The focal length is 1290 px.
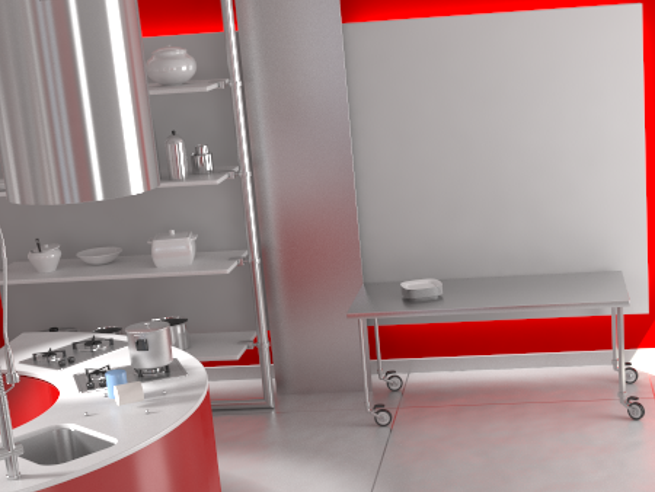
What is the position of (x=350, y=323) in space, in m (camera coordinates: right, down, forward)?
(0.14, 0.47, 7.85)

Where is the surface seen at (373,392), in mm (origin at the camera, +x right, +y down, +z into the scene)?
(281, 900, 7901)

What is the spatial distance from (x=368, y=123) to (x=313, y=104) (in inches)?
13.4

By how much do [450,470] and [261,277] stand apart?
5.87 feet

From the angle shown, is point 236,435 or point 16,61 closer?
point 16,61

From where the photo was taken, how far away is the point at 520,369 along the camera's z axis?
8090 mm

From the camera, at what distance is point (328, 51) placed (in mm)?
7532

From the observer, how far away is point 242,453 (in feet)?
23.1

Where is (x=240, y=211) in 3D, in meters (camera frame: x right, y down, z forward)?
(-0.52, -0.20, 7.89)

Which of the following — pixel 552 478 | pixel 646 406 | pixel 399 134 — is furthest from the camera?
pixel 399 134

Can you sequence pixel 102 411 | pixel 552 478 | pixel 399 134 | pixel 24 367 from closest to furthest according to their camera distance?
pixel 102 411 → pixel 24 367 → pixel 552 478 → pixel 399 134

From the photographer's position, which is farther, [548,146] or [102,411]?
[548,146]

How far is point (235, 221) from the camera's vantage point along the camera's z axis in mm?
7905

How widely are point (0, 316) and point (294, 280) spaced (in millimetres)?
2087

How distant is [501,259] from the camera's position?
7.70 metres

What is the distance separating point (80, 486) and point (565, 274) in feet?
12.7

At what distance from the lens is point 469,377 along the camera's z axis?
315 inches

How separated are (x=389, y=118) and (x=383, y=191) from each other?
431 millimetres

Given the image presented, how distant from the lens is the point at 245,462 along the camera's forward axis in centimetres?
691

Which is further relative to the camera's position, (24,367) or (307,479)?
(307,479)

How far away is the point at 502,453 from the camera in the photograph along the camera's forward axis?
21.9ft

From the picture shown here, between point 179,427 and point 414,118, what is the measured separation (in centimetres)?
320

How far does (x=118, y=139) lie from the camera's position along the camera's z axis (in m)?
5.40
